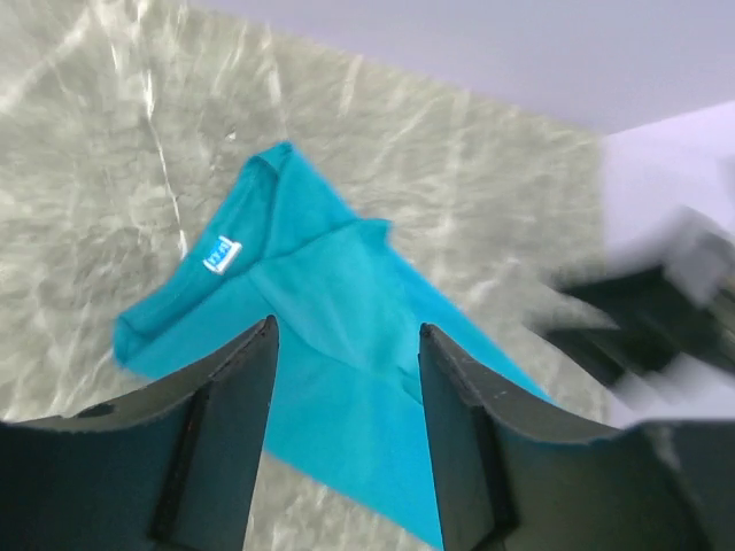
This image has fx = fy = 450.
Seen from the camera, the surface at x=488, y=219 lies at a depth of 21.0 inches.
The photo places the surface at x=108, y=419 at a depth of 2.7 inches.
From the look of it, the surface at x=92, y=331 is 11.2 inches from the camera.
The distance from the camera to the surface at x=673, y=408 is 25.9 inches.
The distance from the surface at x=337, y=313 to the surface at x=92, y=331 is 7.1 inches.
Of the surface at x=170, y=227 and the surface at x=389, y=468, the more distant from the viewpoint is the surface at x=389, y=468.
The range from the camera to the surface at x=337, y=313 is 15.1 inches.
